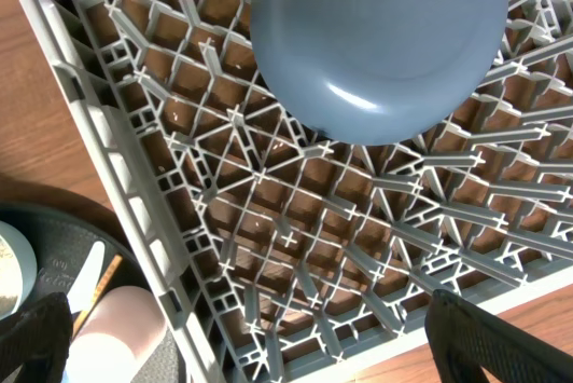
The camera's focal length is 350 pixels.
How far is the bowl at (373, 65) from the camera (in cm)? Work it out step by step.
True size: about 16.6 cm
Edge pixels: (261, 72), (486, 72)
Size in the image = 486 - 261 = 225 px
Depth = focal length * true size / size in the image = 350 * 16.6 / 225 = 25.8 cm
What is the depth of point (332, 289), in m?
0.363
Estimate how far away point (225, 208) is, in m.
0.359
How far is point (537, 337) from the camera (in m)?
0.376
